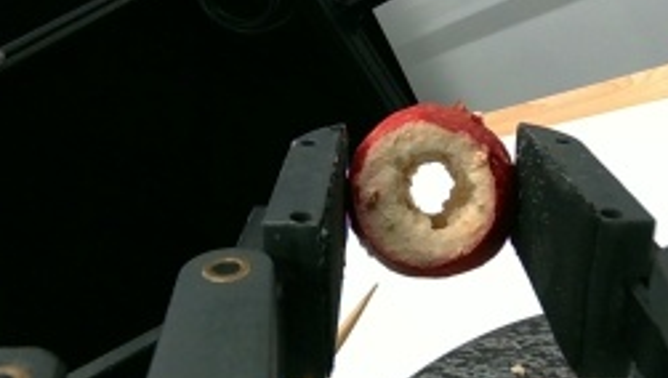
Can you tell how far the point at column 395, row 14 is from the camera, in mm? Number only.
1725
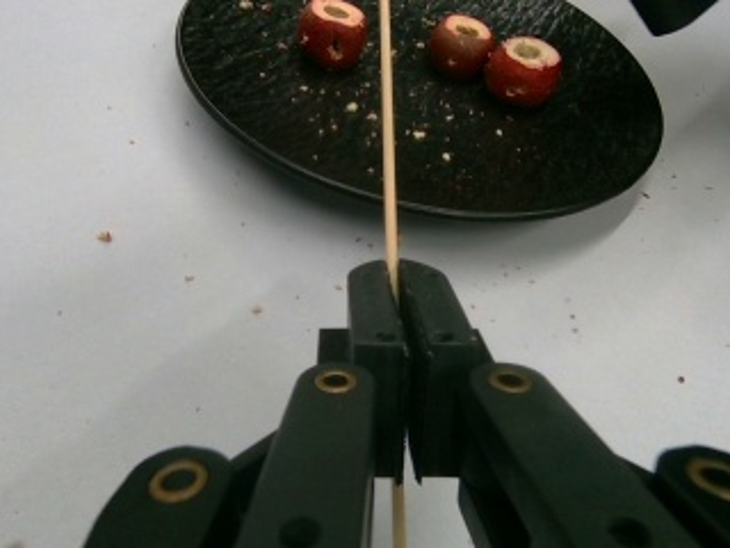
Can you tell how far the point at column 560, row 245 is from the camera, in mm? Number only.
187
